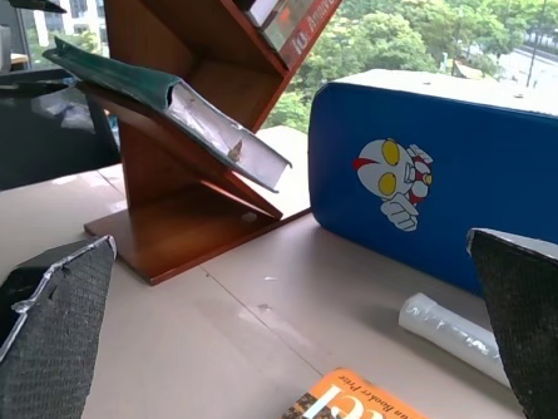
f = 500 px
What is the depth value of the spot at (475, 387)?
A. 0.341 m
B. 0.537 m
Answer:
A
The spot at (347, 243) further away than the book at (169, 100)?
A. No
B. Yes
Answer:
B
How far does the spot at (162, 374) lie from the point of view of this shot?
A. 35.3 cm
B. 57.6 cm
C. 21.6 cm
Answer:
A
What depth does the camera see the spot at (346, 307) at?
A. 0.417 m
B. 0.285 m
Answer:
A
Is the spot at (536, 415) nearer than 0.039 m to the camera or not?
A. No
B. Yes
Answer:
A
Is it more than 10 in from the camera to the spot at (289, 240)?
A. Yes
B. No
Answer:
A
